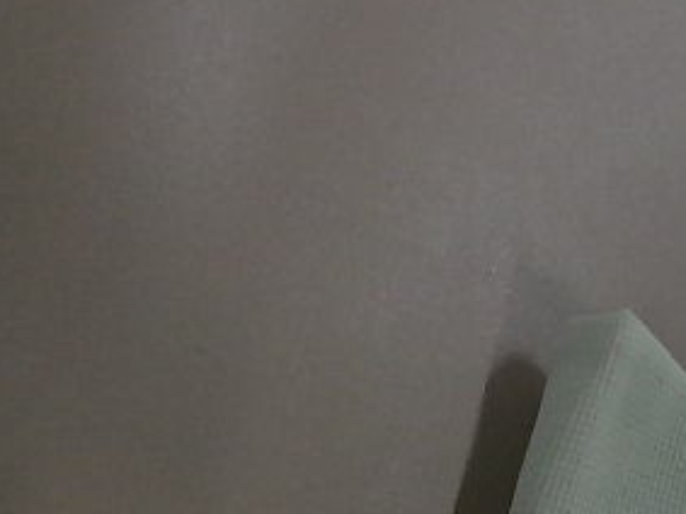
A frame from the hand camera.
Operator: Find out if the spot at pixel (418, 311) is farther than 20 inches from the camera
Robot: no
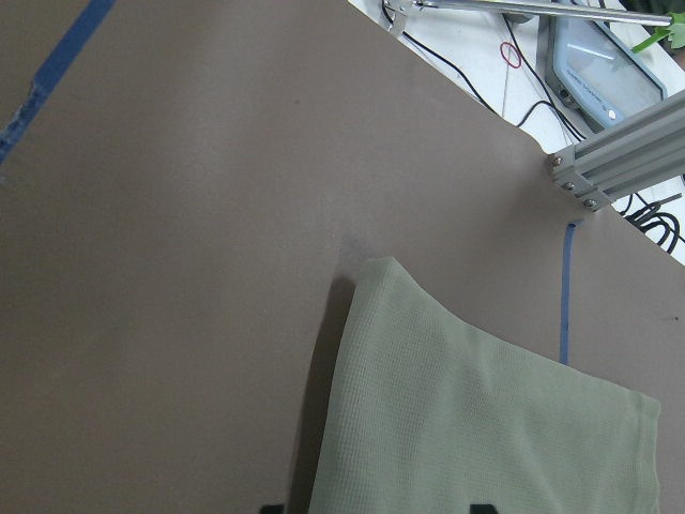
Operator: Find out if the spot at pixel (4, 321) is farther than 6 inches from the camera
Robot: yes
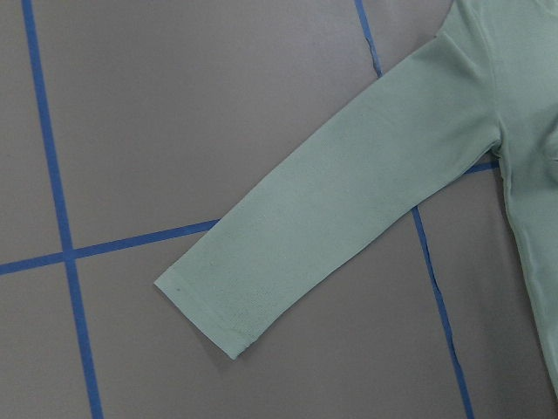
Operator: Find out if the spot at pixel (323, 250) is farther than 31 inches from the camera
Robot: no
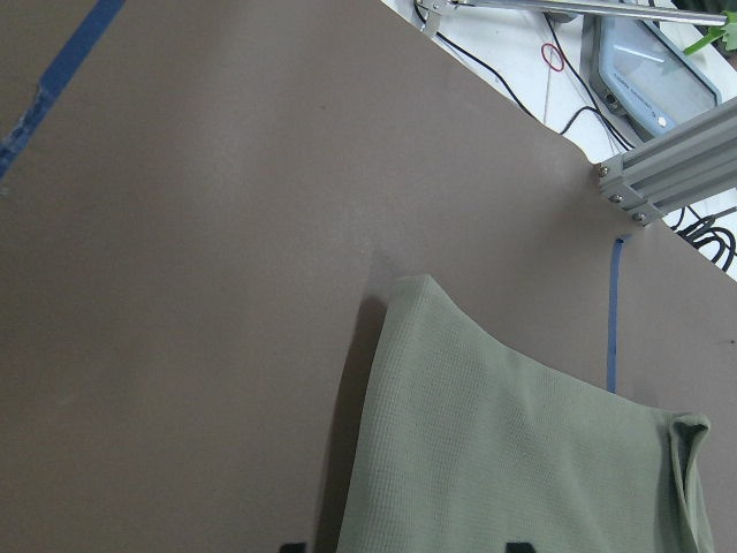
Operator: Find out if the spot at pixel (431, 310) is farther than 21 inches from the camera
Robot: no
